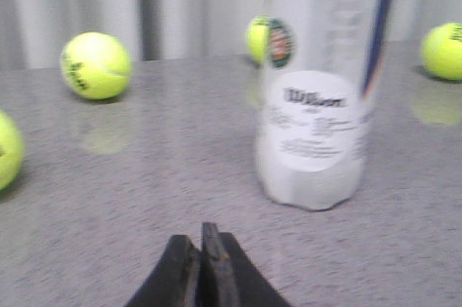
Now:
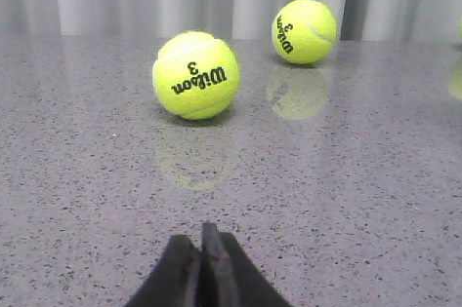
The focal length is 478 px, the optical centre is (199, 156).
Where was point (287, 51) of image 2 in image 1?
[83, 89]
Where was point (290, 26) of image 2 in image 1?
[80, 64]
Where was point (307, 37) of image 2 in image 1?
[99, 74]
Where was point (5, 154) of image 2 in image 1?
out of view
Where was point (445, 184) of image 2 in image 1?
hidden
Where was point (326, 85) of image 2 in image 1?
[127, 123]
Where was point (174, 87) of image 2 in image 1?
out of view
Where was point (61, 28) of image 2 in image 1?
out of view
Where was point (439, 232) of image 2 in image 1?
hidden
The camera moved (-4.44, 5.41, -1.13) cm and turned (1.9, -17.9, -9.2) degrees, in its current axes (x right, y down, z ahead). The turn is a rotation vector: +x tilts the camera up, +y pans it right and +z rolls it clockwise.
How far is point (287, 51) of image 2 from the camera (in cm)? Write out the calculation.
Same point in image 1: (83, 89)
Lens distortion: small
Corrected for the turn = (83, 89) rotated by (-1.9, 17.9, 9.2) degrees = (245, 101)
Disparity in y = 101 − 51 = 50 px
Pixels from centre = 101 − 156 = -55 px
Depth = (focal length × move down − pixels from centre × move ahead) ÷ disparity = (478 × 5.41 − (-55) × (-1.13)) ÷ 50 = (2585.98 − 62.15) ÷ 50 = 2523.83 ÷ 50 = 50.5 cm
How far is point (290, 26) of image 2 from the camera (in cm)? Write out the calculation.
Same point in image 1: (80, 64)
Lens distortion: small
Corrected for the turn = (80, 64) rotated by (-1.9, 17.9, 9.2) degrees = (246, 77)
Disparity in y = 77 − 26 = 51 px
Pixels from centre = 77 − 156 = -79 px
Depth = (focal length × move down − pixels from centre × move ahead) ÷ disparity = (478 × 5.41 − (-79) × (-1.13)) ÷ 51 = (2585.98 − 89.27) ÷ 51 = 2496.71 ÷ 51 = 49.0 cm
